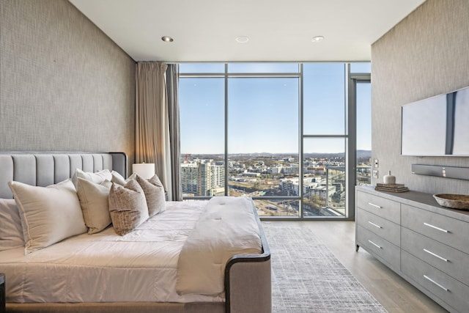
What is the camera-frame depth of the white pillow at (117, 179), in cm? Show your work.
Edge pixels: (111, 176), (126, 182)
Actual size parallel to the image plane ≈ 15.1 cm
Apparent size = √((126 - 111)² + (182 - 176)²) = 16 px
Focal length ≈ 240 px
Depth = focal length · actual size / apparent size = 240 · 15.1 / 16 = 226.5 cm
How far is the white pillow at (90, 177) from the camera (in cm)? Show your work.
Edge pixels: (71, 179), (111, 172)
Actual size parallel to the image plane ≈ 37.7 cm
Apparent size = √((111 - 71)² + (179 - 172)²) = 41 px
Depth = focal length · actual size / apparent size = 240 · 37.7 / 41 = 220.7 cm
